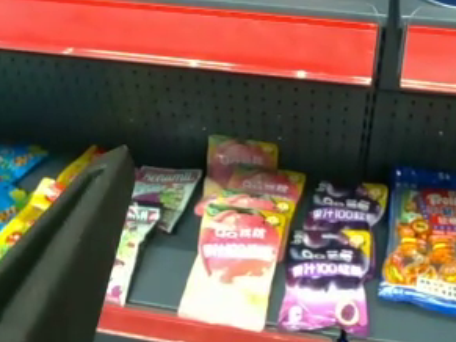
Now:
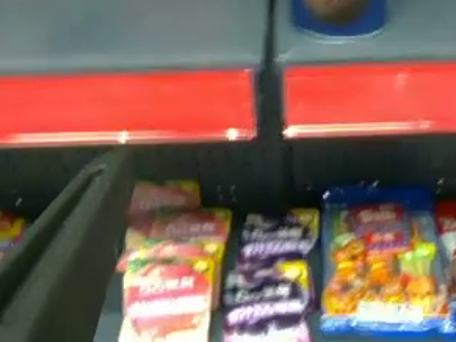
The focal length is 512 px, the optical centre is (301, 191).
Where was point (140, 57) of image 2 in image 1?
[281, 0]
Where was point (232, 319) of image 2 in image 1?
[296, 272]
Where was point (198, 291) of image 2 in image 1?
[268, 241]
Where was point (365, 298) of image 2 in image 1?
[424, 274]
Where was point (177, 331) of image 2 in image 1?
[244, 275]
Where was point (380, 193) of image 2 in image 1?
[449, 180]
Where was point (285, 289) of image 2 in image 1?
[349, 254]
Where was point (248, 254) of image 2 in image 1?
[317, 217]
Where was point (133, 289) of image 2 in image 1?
[210, 231]
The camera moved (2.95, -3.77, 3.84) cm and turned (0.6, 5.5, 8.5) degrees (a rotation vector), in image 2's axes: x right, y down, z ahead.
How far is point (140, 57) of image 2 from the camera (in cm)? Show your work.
Match in image 1: (281, 0)
Lens distortion: small
Without the rotation = (281, 0) rotated by (-0.6, -5.5, -8.5) degrees = (204, 13)
Disparity in x = 204 − 140 = 64 px
Pixels from centre = 204 − 301 = -97 px
Depth = (focal length × move right − pixels from centre × move ahead) / disparity = (512 × 2.95 − (-97) × 3.84) / 64 = (1510.4 − (-372.48)) / 64 = 1882.88 / 64 = 29.4 cm
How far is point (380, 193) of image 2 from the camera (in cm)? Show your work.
Match in image 1: (449, 180)
Lens distortion: small
Without the rotation = (449, 180) rotated by (-0.6, -5.5, -8.5) degrees = (394, 168)
Disparity in y = 168 − 193 = -25 px
Pixels from centre = 168 − 191 = -23 px
Depth = (focal length × move down − pixels from centre × move ahead) / disparity = (512 × (-3.77) − (-23) × 3.84) / (-25) = (-1930.24 − (-88.32)) / (-25) = -1841.92 / (-25) = 73.7 cm
